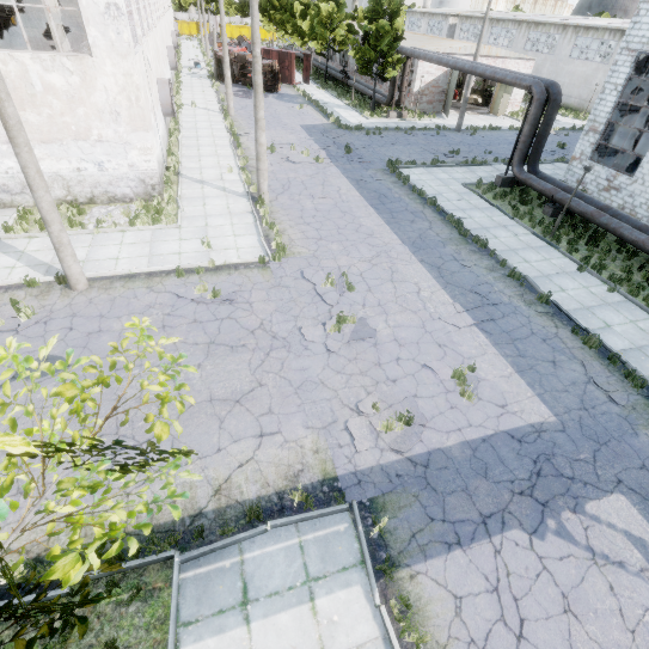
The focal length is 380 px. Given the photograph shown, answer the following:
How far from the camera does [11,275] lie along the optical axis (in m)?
12.3

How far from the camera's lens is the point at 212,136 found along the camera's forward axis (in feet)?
82.0

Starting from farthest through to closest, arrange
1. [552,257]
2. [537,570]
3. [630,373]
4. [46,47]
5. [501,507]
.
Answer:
[46,47]
[552,257]
[630,373]
[501,507]
[537,570]

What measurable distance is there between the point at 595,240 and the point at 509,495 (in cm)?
1410

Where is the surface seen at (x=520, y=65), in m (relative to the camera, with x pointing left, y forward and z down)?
(-19.06, 34.98, -25.29)

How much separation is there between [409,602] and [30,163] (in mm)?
12303

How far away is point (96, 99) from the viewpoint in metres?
14.1

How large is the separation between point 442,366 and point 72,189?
52.8 ft

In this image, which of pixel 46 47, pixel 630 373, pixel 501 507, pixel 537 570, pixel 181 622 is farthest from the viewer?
pixel 46 47

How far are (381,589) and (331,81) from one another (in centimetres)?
5262

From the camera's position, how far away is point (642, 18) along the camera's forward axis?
1653 cm

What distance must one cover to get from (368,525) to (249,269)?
899cm

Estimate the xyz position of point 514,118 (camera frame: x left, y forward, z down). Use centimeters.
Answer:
(-1892, 3614, -2054)

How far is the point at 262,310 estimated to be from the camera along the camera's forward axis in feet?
38.4

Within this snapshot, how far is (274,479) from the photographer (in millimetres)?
7778

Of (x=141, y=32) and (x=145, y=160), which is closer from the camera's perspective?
(x=145, y=160)

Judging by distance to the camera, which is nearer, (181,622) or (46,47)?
(181,622)

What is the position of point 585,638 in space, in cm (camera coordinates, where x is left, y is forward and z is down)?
(-407, 608, 487)

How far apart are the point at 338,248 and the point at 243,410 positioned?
8068mm

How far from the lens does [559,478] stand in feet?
26.4

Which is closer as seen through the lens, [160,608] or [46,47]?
[160,608]

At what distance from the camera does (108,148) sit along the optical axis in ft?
49.9

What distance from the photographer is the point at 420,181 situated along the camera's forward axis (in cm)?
2111
